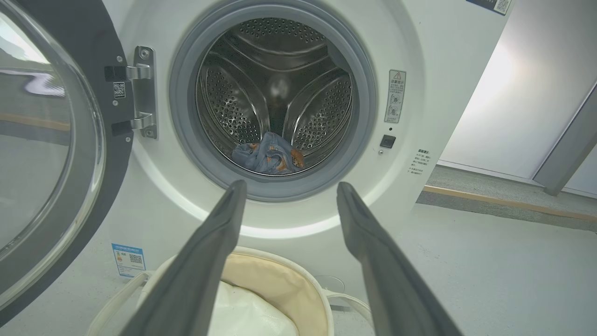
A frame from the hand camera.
Prompt: depth from camera for the door at (93,41)
Report lengths in centimeters. No need to be exact. Reply in plain English.
Response: Roughly 24 cm from the viewpoint.

Prompt: Camera distance of the small QR sticker at (118,90) in centimeters? No need to be exact. Reply in plain English.
Response: It's 29 cm away.

Prompt: Check whether the distance from the camera to pixel (155,63) is below 80 cm. Return a boolean.
Response: true

Prompt: how far away is the hinge at (142,91) from the camera in this shot
Report lengths in centimeters. No need to be exact. Reply in plain English.
Response: The hinge at (142,91) sits about 34 cm away.

